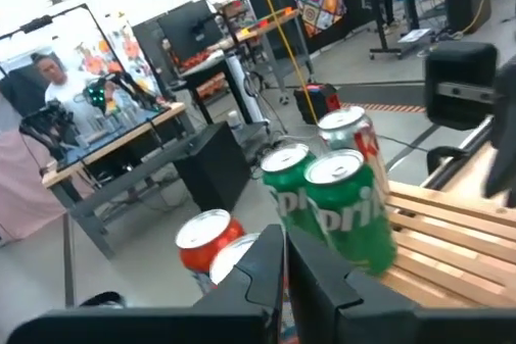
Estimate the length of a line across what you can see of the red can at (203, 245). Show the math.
Physical size ≈ 6.1 cm
Opposite edges: (190, 269), (224, 211)
Size in pixels = √((224 - 190)² + (269 - 211)²) = 67 px
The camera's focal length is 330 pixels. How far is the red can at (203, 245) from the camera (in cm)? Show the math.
Distance from the camera = focal length × physical size / size in pixels = 330 × 6.1 / 67 = 30.0 cm
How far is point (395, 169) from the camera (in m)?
2.184
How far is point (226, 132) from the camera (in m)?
2.789
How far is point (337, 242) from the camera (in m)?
0.313
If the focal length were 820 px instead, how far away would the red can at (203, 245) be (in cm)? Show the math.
Distance from the camera = focal length × physical size / size in pixels = 820 × 6.1 / 67 = 74.7 cm
